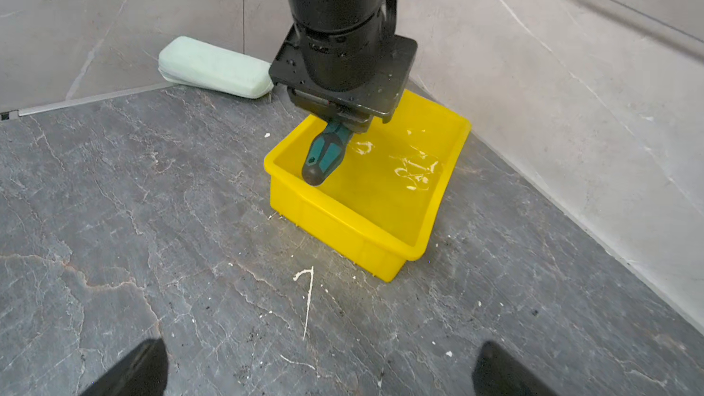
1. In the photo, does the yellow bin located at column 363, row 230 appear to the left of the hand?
No.
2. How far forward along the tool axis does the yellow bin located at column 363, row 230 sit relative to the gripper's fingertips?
175 mm.
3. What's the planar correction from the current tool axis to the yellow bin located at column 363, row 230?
Right by 37 mm; down by 91 mm.
